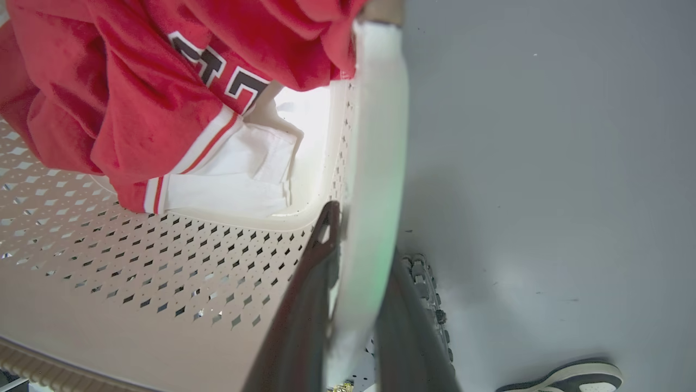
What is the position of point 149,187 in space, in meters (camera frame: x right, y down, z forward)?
(-0.181, -0.007, 0.243)

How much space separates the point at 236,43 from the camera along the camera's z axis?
0.490 feet

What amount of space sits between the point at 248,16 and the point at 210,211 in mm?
184

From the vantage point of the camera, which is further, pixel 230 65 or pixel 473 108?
pixel 473 108

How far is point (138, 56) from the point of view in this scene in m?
0.162

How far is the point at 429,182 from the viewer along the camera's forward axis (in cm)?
41.8

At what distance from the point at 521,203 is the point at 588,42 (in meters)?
0.225

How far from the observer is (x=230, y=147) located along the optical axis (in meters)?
0.212

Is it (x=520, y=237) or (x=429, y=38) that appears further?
(x=520, y=237)

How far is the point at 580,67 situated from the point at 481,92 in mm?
120

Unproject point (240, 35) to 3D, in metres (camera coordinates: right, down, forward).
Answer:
(-0.059, -0.089, 0.148)

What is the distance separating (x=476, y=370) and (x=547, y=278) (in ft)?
0.942

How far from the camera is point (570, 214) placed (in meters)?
0.404

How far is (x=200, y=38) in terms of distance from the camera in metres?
0.165

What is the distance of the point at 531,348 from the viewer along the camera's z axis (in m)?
0.530

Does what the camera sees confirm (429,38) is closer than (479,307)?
Yes

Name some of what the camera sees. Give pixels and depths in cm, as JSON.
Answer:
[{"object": "shoe", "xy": [565, 378], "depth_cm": 50.6}, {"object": "white garment", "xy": [233, 179], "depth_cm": 24.0}]

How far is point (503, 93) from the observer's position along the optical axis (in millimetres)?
351
